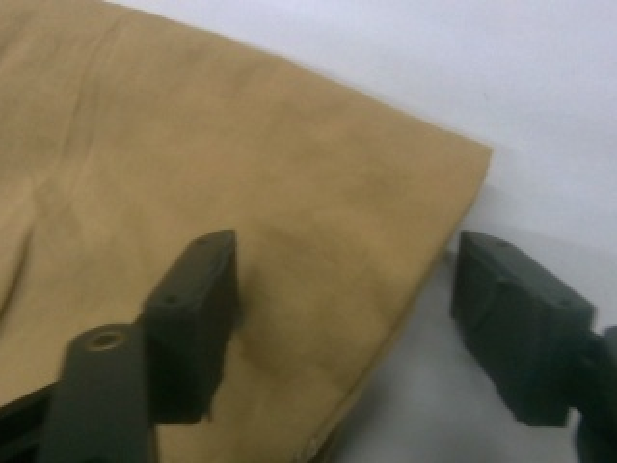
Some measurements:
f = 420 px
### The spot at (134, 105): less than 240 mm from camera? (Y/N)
Y

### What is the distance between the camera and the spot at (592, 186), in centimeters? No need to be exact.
Around 11 cm

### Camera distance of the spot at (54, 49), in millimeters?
Around 112 mm

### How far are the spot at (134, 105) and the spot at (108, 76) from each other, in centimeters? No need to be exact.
Around 1 cm

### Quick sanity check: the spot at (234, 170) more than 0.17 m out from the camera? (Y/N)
N

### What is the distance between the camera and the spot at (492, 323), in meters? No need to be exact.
Around 0.08 m

